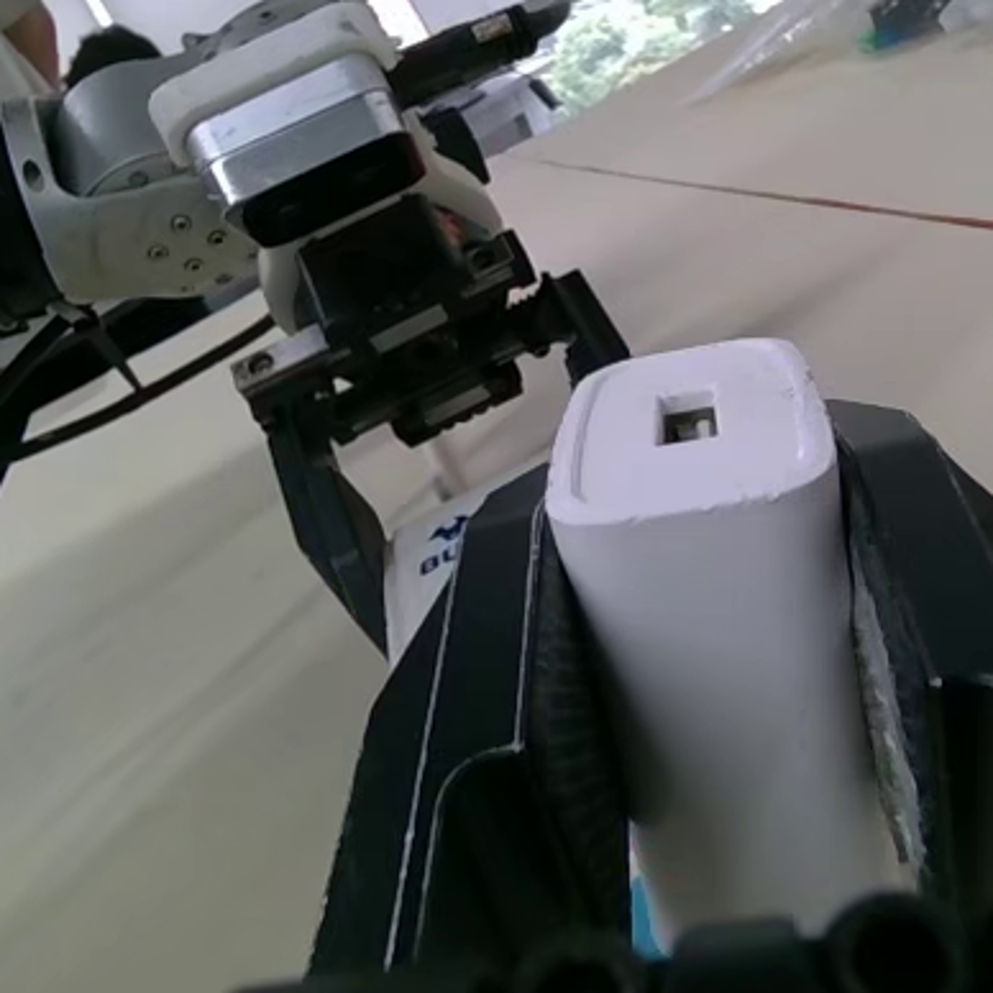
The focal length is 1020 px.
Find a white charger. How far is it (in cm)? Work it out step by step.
Location: (712, 625)
Edge pixels: (606, 657), (851, 619)
Apparent span = √((851 - 606)² + (657 - 619)²) = 248 px
Physical span ≈ 1.9 cm
Distance = focal length × physical span / apparent span = 1020 × 1.9 / 248 = 7.8 cm
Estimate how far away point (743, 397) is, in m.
0.08
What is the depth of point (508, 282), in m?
0.24
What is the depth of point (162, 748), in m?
0.25
